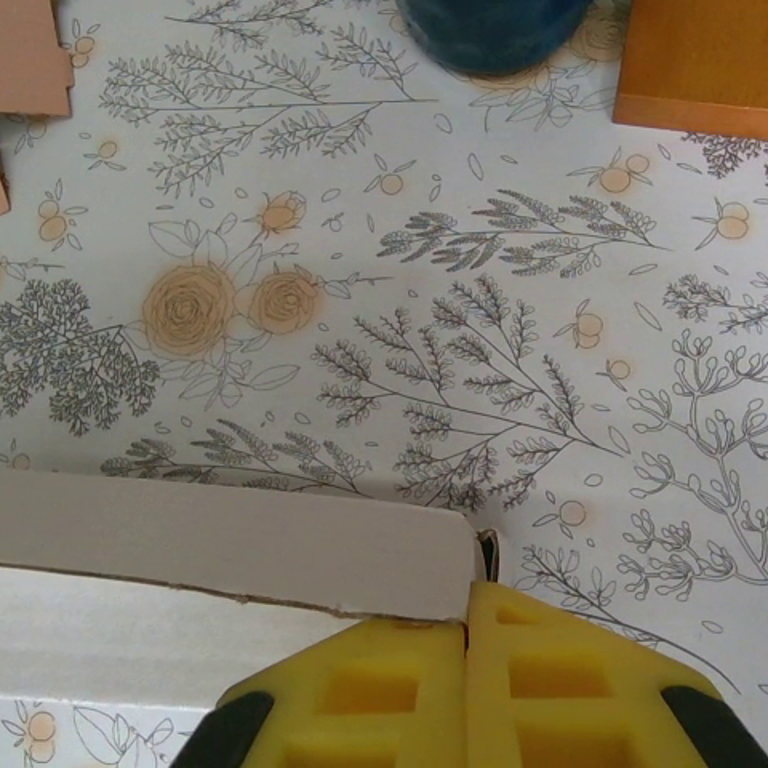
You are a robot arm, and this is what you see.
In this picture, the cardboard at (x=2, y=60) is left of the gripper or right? left
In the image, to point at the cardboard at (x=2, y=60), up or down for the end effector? up
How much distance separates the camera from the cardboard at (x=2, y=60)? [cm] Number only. 27.4
